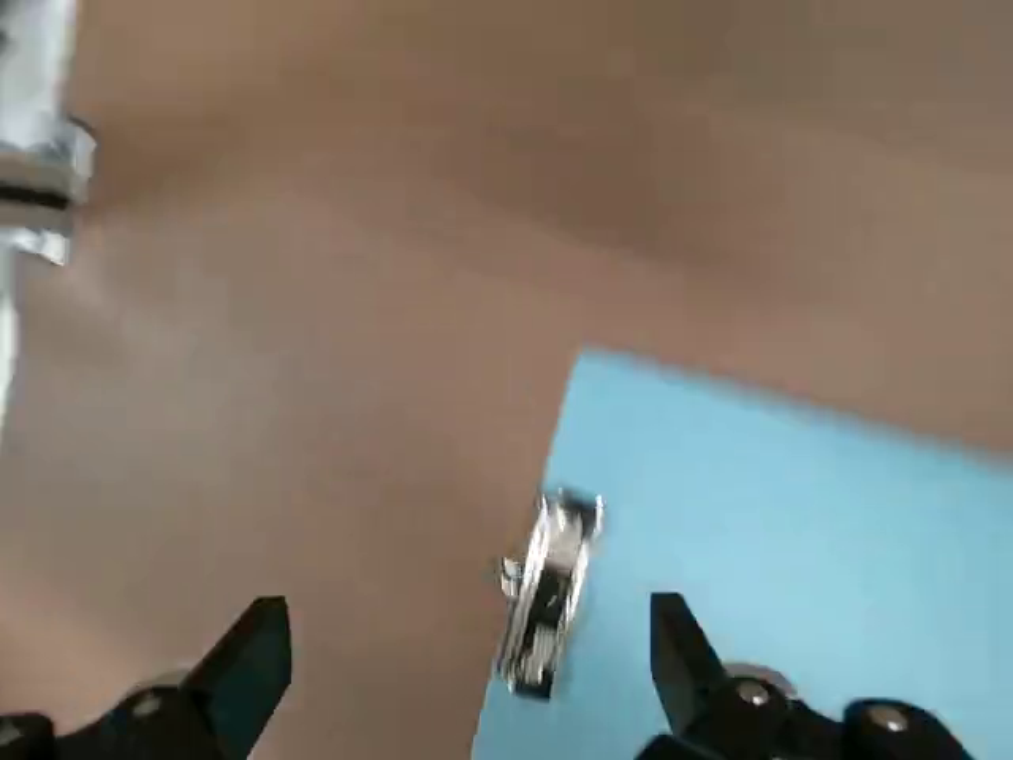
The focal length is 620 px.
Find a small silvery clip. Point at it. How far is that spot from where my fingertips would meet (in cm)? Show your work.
Where the fingertips would meet: at (475, 597), depth ≈ 15.6 cm
Small silvery clip: at (540, 586), depth ≈ 28.4 cm
Ahead = object depth - fingertip depth = 28.4 - 15.6 = 12.8 cm
Right of the fingertips ≈ 2.3 cm
Down from the fingertips ≈ 4.0 cm
Distance = √(ahead² + right² + down²) = √(12.8² + 2.3² + 4.0²) = 13.6 cm
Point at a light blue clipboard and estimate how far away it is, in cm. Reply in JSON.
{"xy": [834, 547], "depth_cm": 24.6}
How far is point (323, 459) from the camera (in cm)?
32.0
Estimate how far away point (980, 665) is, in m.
0.233
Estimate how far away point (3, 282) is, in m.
0.377
